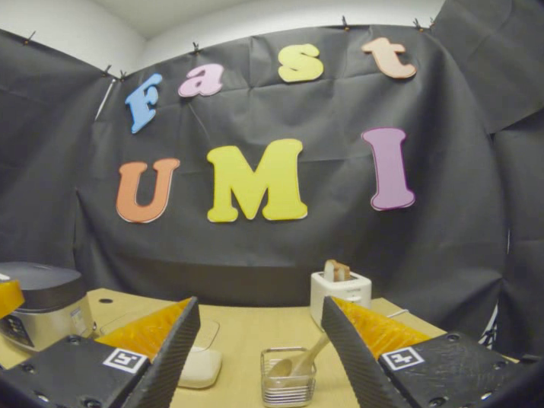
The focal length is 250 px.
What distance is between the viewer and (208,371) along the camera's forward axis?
1.070 feet

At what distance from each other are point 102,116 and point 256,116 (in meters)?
1.031

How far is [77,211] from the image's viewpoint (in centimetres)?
102.3

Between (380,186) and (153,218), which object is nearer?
(380,186)

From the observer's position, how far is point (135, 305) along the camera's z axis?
733mm

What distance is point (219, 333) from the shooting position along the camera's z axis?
569 millimetres

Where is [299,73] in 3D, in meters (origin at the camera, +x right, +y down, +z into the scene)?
(0.126, -0.633, 0.937)

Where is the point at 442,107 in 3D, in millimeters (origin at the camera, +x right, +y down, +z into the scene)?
(667, -424, 738)

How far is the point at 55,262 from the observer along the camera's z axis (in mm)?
839

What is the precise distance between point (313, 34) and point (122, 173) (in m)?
1.223

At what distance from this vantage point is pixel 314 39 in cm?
96.8

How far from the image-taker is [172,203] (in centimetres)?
92.6

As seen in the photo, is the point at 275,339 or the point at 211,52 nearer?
the point at 275,339

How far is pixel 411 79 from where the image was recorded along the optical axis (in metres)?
0.793

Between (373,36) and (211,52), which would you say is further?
(211,52)

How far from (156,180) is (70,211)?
1.885 ft

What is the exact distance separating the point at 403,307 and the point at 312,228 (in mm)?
453
